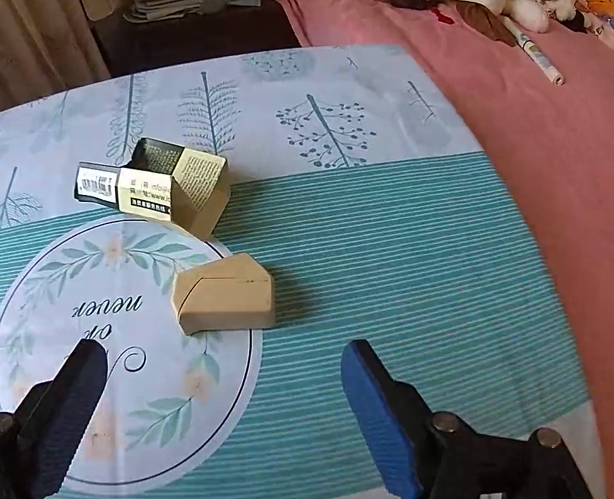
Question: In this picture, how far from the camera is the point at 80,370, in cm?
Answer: around 8.8 centimeters

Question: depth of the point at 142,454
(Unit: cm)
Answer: around 18.4 centimeters

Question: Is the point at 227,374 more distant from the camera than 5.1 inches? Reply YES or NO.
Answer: YES

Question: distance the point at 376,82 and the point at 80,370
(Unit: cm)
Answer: around 37.8 centimeters

